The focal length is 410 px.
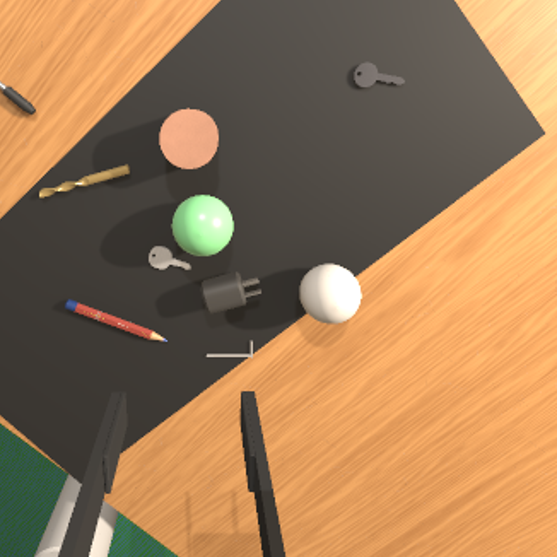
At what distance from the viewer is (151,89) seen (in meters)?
0.341

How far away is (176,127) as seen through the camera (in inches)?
12.59

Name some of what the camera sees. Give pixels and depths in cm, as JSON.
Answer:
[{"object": "ball", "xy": [202, 226], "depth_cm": 34.2}, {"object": "cylinder", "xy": [188, 139], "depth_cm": 32.5}, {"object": "hex key", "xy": [234, 354], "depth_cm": 45.8}, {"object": "pencil", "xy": [111, 320], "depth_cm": 41.4}, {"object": "plug", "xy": [226, 293], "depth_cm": 39.6}]

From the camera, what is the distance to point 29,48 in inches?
12.23

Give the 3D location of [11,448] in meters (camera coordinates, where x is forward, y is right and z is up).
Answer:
(1.509, -1.027, -0.642)

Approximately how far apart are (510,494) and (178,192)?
0.530m

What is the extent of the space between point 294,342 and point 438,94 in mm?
280

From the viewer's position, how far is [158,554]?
1793 millimetres

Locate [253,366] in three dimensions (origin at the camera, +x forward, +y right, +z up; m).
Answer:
(0.470, -0.032, -0.092)

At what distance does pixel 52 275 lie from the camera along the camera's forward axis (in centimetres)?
39.6

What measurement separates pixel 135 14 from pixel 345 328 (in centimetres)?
37.2

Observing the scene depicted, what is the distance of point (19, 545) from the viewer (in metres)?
1.695

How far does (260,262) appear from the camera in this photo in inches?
16.63

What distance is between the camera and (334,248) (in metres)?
0.428
